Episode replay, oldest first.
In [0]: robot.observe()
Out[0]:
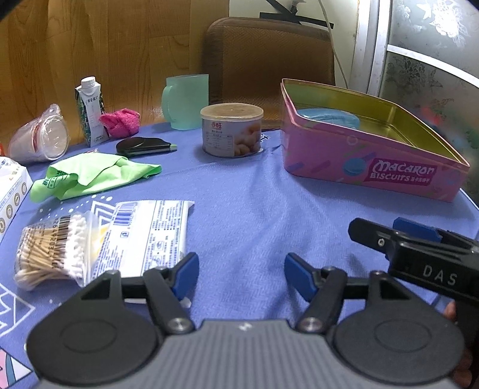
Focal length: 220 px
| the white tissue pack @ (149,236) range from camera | 162mm |
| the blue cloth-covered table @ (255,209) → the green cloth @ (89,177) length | 202mm |
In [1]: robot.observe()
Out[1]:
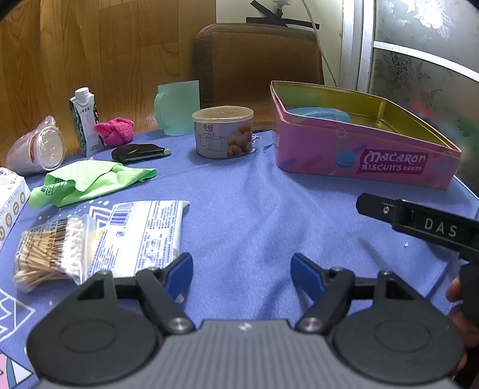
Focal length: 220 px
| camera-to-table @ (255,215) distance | 200mm |
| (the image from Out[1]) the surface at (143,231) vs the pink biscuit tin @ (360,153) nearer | the surface at (143,231) |
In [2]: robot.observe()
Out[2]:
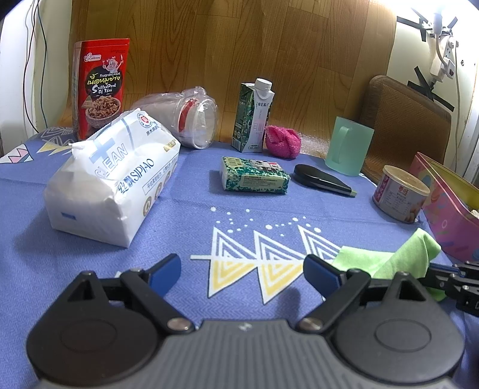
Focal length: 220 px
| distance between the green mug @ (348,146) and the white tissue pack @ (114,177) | 372mm |
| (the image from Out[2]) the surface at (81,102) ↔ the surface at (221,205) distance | 301mm |
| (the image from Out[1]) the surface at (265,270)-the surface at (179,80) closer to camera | the surface at (265,270) |
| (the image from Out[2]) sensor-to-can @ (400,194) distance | 257mm |
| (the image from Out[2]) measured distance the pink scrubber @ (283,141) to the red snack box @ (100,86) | 334mm |
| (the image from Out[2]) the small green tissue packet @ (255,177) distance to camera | 247mm |
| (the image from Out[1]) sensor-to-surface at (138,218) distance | 176mm |
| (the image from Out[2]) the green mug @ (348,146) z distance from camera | 366mm |
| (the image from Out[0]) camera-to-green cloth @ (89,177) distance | 221mm |
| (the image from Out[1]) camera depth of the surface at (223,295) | 139mm |
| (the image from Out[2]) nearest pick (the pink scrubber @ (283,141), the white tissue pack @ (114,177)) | the white tissue pack |
